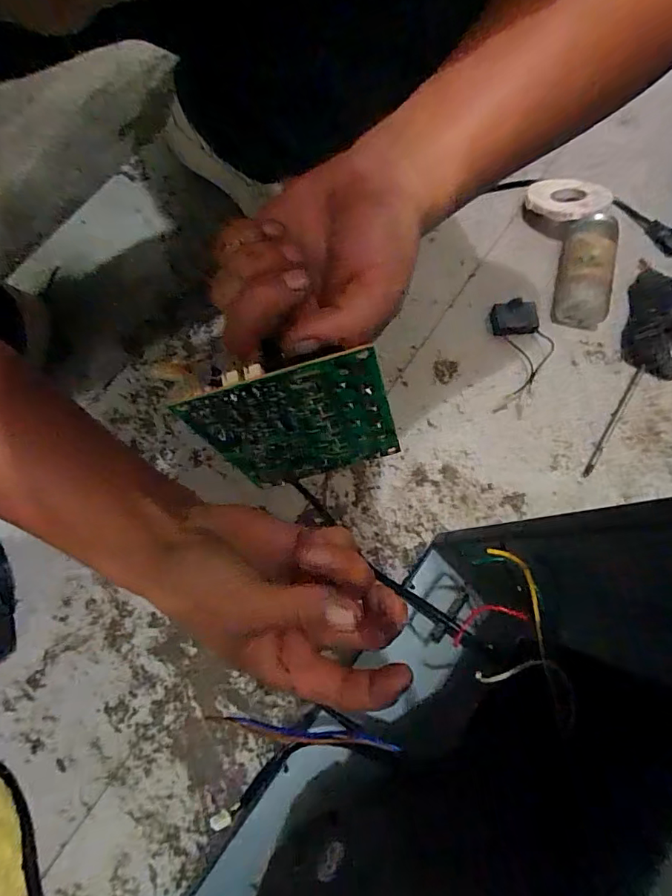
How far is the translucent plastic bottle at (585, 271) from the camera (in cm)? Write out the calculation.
Edges: (596, 213), (580, 330)
True size ≈ 13.6 cm
Apparent size = √((596 - 580)² + (330 - 213)²) = 118 px
Focal length ≈ 490 px
Distance from the camera = focal length · true size / apparent size = 490 · 13.6 / 118 = 56.5 cm
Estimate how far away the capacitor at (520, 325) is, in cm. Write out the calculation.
Edges: (513, 298), (519, 398)
True size ≈ 11.5 cm
Apparent size = √((519 - 513)² + (398 - 298)²) = 100 px
Distance from the camera = focal length · true size / apparent size = 490 · 11.5 / 100 = 56.4 cm
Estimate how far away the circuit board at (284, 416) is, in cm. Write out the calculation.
Edges: (170, 410), (375, 353)
True size ≈ 9.2 cm
Apparent size = √((375 - 170)² + (410 - 353)²) = 213 px
Distance from the camera = focal length · true size / apparent size = 490 · 9.2 / 213 = 21.2 cm
